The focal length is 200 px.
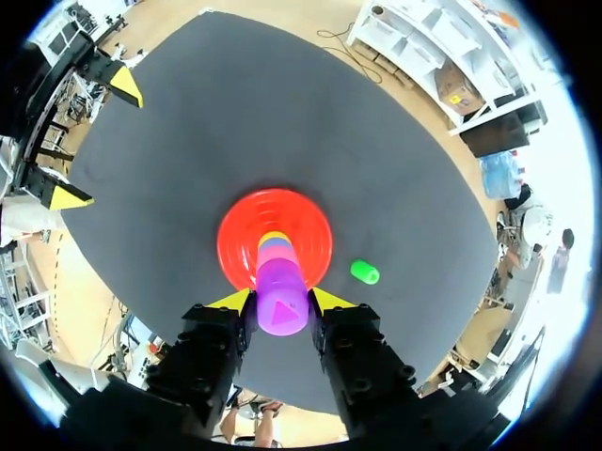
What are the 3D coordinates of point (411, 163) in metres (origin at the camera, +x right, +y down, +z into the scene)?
(0.235, -0.109, 0.321)

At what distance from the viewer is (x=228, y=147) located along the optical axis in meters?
0.29

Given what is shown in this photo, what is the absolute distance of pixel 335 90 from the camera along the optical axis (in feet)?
0.99

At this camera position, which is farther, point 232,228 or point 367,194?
point 367,194

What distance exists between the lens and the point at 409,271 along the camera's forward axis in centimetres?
32.6

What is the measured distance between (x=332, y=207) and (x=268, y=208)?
102mm

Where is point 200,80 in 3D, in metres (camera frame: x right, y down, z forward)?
(-0.166, -0.262, 0.278)

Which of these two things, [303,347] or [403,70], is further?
[403,70]

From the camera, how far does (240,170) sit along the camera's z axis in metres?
0.29

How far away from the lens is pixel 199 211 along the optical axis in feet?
0.94

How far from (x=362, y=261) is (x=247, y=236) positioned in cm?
18.4

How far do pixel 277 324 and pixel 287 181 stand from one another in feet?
0.78

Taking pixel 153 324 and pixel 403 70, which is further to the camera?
pixel 403 70

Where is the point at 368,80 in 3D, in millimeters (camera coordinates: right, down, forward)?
(161, -285, 309)

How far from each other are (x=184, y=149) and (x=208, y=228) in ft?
0.45

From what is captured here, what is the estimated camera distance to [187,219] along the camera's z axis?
11.24 inches

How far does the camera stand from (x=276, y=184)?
0.30 metres

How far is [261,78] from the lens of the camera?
29.0cm

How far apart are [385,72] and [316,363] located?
5.614ft

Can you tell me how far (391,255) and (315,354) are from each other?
0.24 m

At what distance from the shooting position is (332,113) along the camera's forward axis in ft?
1.00
